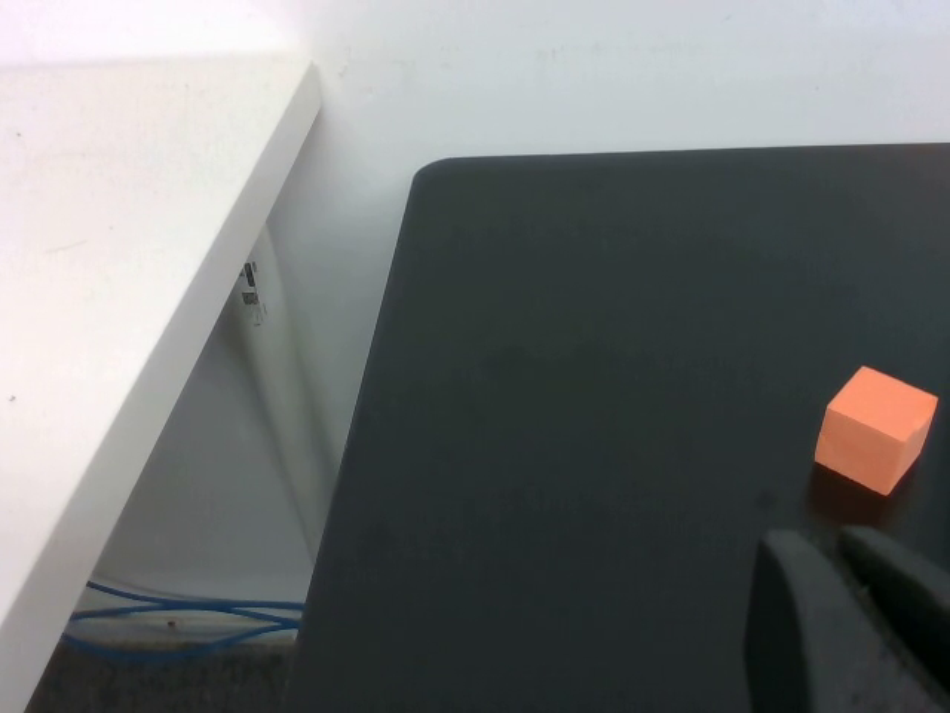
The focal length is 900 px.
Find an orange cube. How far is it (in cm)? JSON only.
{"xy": [876, 427], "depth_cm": 37.3}
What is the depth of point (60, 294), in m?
0.421
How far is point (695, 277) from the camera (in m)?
0.504
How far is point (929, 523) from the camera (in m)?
0.370
